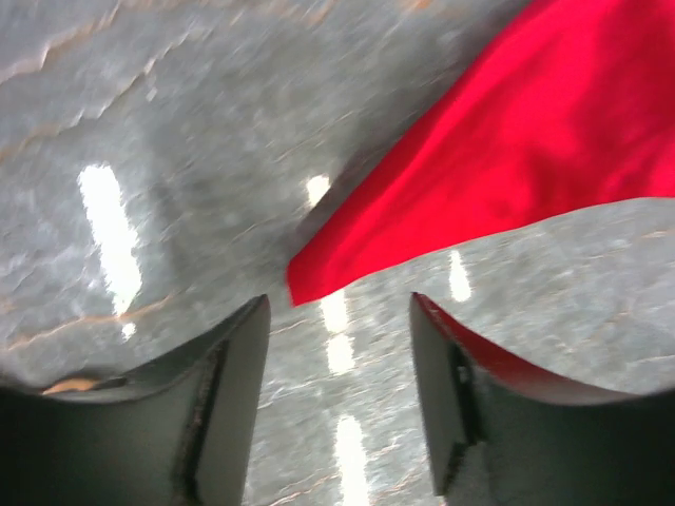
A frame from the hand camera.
- How far is the point at (257, 105) from the point at (189, 18) in millimetres? Just the number.
= 38
- How much is the distance from the point at (58, 95) to the point at (266, 64) in millimetres? Just the number.
= 75
- How much is the distance from the point at (246, 266) to the point at (17, 98) in millimetres? Just the number.
= 99
- is the camera less than 100 millimeters away from the point at (246, 266)
= No
- Work out how far the point at (58, 95) is from the camera's viewpoint. Answer in millimetres. Just the number.
= 143
- Which is farther from the spot the photo was taken from, the point at (558, 236) or the point at (189, 18)?
= point at (558, 236)
